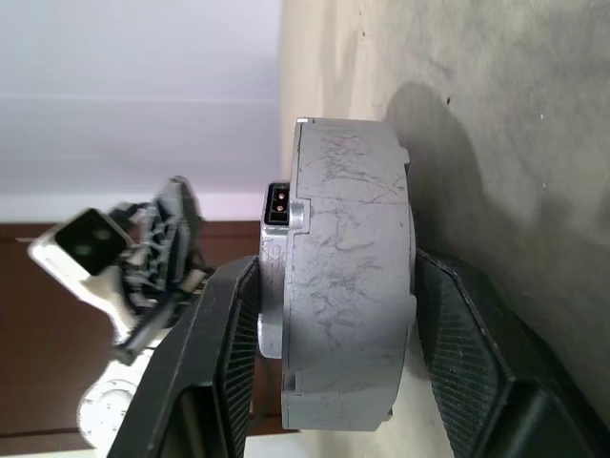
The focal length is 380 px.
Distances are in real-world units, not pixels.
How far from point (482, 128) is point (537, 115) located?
16mm

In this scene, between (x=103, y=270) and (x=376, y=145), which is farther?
(x=103, y=270)

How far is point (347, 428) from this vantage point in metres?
0.10

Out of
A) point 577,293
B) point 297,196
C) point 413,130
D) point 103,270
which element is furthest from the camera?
point 103,270

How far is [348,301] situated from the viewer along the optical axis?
80 millimetres

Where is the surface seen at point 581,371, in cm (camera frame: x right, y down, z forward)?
(4.9, 2.5, 6.4)

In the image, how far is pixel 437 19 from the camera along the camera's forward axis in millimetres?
107

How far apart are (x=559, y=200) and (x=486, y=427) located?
4.3cm

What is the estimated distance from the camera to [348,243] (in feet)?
0.27

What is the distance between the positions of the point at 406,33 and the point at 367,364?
0.11 meters

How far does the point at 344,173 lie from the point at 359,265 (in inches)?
0.98

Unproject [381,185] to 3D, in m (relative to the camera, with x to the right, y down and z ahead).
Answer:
(0.020, -0.010, 0.091)

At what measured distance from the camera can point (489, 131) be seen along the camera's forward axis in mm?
87

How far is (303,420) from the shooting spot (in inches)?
3.99

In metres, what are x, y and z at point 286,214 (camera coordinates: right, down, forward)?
(-0.004, -0.004, 0.097)

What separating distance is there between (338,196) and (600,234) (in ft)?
0.16

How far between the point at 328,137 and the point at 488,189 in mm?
43

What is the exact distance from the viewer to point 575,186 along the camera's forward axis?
0.07 metres

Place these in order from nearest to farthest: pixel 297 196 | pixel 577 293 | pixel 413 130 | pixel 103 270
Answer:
pixel 577 293 → pixel 297 196 → pixel 413 130 → pixel 103 270

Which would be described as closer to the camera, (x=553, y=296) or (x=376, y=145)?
(x=553, y=296)

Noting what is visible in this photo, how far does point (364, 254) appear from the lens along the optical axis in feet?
0.27

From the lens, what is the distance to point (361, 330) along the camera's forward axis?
0.08 metres

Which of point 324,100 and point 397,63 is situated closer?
point 397,63
